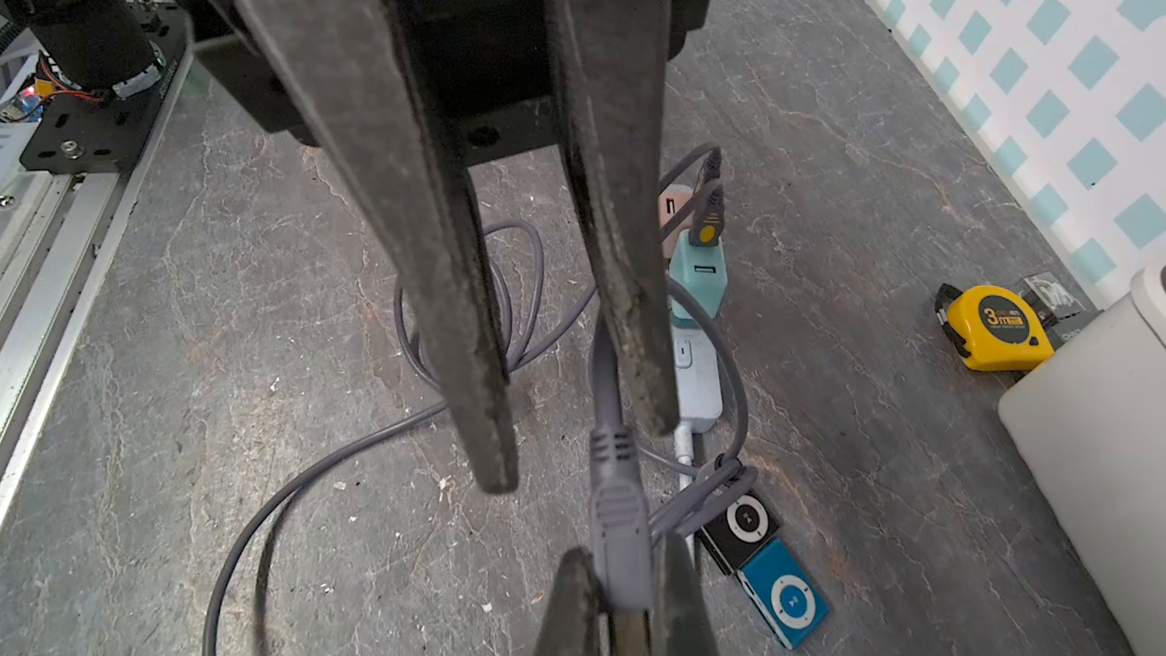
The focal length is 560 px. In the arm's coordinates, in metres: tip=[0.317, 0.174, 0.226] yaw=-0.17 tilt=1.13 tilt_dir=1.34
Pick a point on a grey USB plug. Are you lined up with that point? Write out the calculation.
Grey USB plug: at (620, 534)
Where the gripper would land if it went straight down: (613, 594)
Error right in the image ≈ -0.001 m
Error up in the image ≈ 0.005 m
Image right, in the arm's axes = (cos(yaw), sin(yaw)) = (cos(-0.17), sin(-0.17)) = (0.986, -0.169)
Image up, in the arm's axes = (-sin(yaw), cos(yaw)) = (0.169, 0.986)
Move = error right × image right + error up × image up = -0.001 × (0.986, -0.169) + 0.005 × (0.169, 0.986) = (0.000, 0.005) m
New position = tip + move = (0.317, 0.174) + (0.000, 0.005) = (0.317, 0.179) m
Distance to move = √(0.000² + 0.005²) = 0.005 m
Lined up (within 0.02 m)? 0.005 < 0.02, so yes
